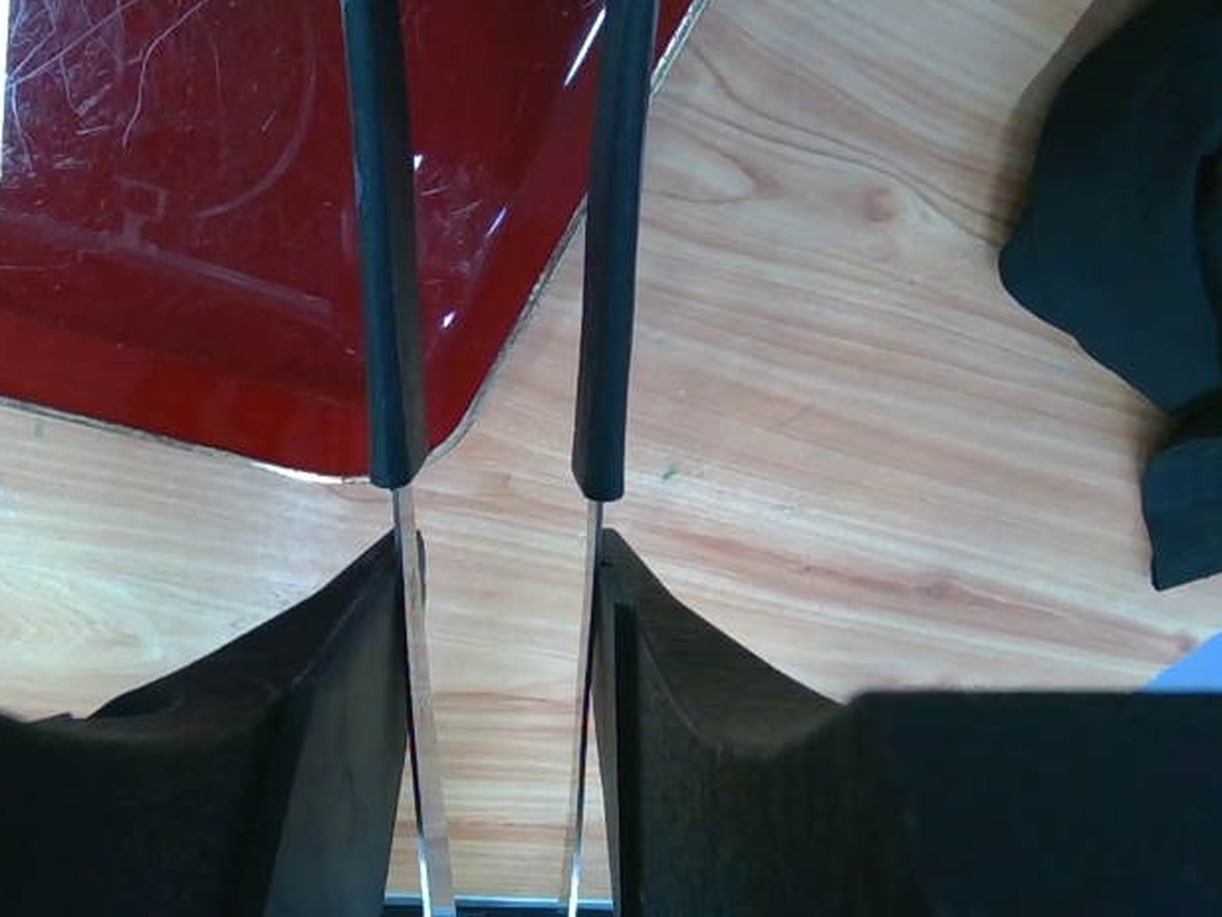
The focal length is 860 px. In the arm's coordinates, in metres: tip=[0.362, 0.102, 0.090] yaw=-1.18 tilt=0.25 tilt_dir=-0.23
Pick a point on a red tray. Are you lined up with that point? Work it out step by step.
Red tray: pixel (116, 286)
Going straight down, the gripper lands at: (478, 383)
Gap right in the image ≈ -0.076 m
Gap up in the image ≈ 0.020 m
Image right, in the arm's axes = (cos(yaw), sin(yaw)) = (cos(-1.18), sin(-1.18)) = (0.381, -0.925)
Image up, in the arm's axes = (-sin(yaw), cos(yaw)) = (0.925, 0.381)
Move = gap right * image right + gap up * image up = -0.076 * (0.381, -0.925) + 0.020 * (0.925, 0.381) = (-0.010, 0.078) m
Target = tip + move = (0.362, 0.102) + (-0.010, 0.078) = (0.352, 0.180) m
Distance to move = sqrt((-0.010)^2 + 0.078^2) = 0.079 m
Lined up (within 0.02 m)? 0.079 >= 0.02, so no
